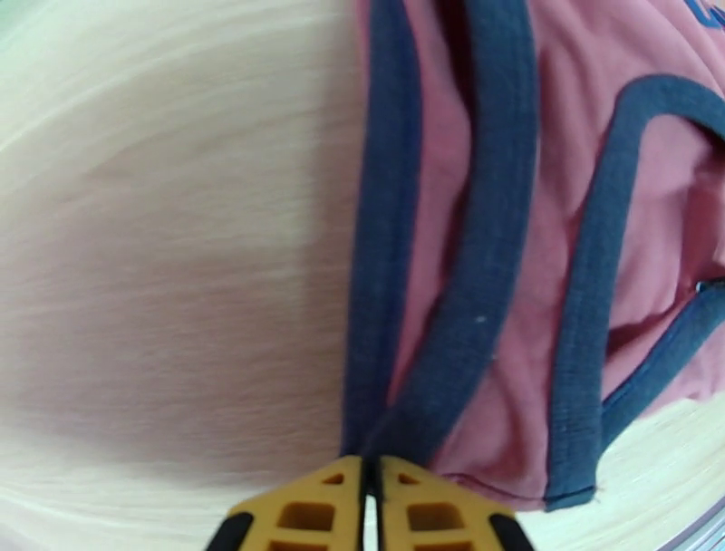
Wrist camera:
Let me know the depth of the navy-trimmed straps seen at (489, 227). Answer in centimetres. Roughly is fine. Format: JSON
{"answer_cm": 10}
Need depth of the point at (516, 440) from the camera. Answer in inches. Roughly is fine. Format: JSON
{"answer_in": 4}
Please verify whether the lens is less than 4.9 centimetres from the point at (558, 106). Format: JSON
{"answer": false}
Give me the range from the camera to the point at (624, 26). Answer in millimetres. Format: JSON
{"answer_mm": 105}
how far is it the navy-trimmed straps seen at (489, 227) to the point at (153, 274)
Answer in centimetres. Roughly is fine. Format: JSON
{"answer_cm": 10}
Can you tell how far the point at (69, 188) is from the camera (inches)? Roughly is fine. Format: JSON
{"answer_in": 4}
